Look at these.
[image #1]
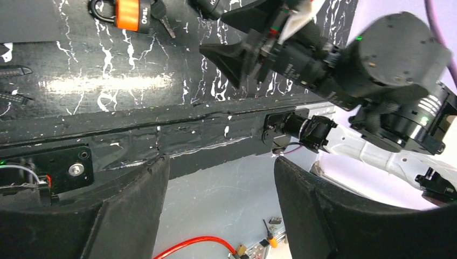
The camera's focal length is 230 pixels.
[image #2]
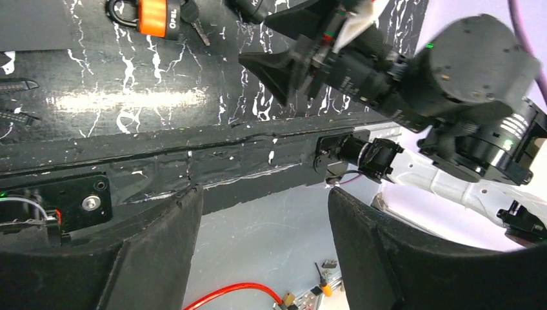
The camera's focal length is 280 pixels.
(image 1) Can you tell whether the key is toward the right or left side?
Left.

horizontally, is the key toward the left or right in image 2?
Left.

